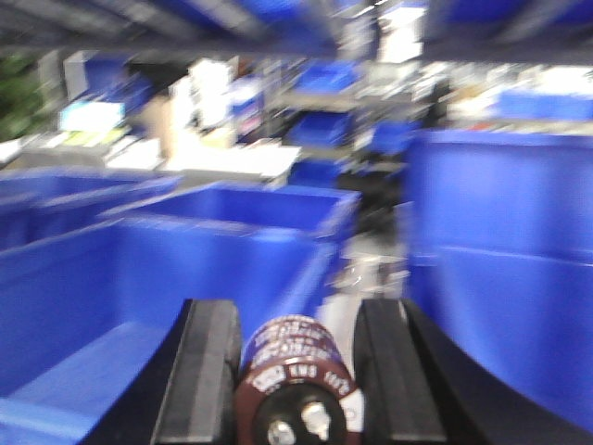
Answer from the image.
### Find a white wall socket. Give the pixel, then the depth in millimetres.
No white wall socket in view.

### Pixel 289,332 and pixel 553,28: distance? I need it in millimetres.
941 mm.

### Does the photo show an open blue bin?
Yep.

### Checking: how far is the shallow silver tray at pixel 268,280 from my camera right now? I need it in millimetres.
Not found.

